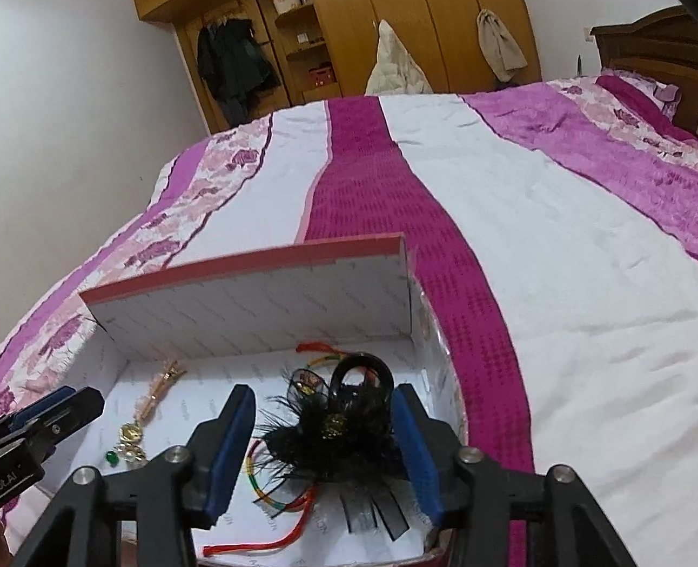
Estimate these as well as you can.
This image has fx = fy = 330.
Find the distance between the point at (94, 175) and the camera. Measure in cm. 151.0 centimetres
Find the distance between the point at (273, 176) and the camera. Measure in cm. 75.4 centimetres
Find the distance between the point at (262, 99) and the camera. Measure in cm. 261.8 centimetres
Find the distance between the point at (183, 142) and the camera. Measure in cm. 242.4 centimetres
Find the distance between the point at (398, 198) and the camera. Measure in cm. 45.0 centimetres
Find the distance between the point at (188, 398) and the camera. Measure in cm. 21.4 centimetres
